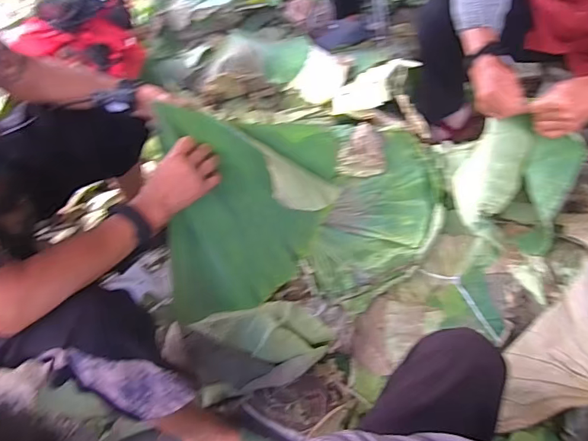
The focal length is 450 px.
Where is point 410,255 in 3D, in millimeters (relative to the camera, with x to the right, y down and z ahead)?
(249, 74, 951)

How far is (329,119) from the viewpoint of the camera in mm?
1270

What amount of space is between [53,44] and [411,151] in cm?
100.5

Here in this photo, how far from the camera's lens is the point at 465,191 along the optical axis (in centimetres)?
94.9

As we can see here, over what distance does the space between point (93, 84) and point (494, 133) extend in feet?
2.418

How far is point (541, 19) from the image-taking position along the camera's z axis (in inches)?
37.38

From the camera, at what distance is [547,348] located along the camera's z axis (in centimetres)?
73.7

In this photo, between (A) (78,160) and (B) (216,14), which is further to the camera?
(B) (216,14)

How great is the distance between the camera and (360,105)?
49.89 inches

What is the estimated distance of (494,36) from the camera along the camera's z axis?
85.3cm

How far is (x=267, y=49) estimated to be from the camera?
1.463 metres

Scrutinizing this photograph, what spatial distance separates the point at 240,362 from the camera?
79.5 cm

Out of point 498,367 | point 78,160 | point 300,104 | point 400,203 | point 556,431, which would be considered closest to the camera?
point 498,367

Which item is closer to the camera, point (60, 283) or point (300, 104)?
point (60, 283)

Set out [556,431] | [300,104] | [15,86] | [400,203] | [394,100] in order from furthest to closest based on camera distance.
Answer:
[300,104] > [394,100] > [400,203] > [15,86] > [556,431]

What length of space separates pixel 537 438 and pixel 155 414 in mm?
573

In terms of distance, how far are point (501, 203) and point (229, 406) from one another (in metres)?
0.674

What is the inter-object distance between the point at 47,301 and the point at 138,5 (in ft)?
4.685

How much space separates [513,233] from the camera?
0.942 meters

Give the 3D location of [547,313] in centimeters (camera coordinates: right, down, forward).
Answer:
(46.3, 17.1, 80.1)

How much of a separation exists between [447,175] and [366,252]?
282mm

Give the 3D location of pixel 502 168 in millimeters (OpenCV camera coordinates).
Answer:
(411, -103, 865)
